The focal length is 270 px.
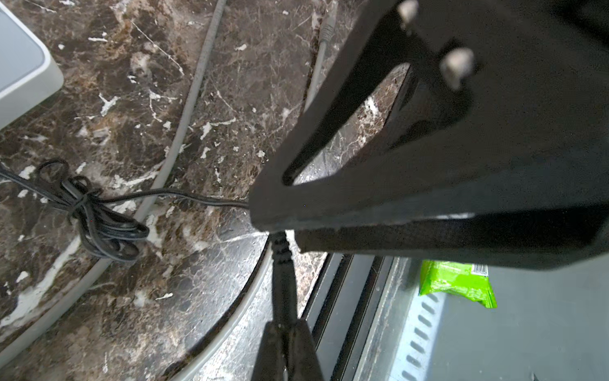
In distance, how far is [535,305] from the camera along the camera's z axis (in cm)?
33.5

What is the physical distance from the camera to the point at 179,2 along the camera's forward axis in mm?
194

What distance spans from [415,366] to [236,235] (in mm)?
187

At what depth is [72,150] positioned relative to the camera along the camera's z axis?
0.154 metres

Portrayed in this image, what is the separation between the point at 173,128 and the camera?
181 mm

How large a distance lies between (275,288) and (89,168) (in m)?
0.146

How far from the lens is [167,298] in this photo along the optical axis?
0.168 metres

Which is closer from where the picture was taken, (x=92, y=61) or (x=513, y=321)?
(x=92, y=61)

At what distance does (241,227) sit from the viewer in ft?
0.640

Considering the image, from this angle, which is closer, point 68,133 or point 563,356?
point 68,133

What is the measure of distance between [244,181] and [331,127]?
0.129 meters

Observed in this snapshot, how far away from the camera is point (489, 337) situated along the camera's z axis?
294 mm

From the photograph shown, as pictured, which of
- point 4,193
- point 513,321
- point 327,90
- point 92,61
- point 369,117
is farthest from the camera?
point 513,321

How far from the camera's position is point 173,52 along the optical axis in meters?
0.187

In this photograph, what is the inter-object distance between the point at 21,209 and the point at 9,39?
0.085 metres

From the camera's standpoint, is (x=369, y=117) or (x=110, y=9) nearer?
(x=110, y=9)

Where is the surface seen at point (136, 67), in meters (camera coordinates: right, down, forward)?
(-0.115, -0.078, 0.175)

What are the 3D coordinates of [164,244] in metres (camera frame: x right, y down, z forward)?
(-0.090, 0.032, 0.171)

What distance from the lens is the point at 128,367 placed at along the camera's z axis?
155 mm

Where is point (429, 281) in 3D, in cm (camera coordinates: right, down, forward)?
(10.5, 7.2, 24.6)

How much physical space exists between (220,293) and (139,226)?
66 millimetres

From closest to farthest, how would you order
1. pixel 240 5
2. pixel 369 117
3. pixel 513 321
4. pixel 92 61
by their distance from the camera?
1. pixel 92 61
2. pixel 240 5
3. pixel 369 117
4. pixel 513 321

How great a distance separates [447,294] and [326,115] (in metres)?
0.261
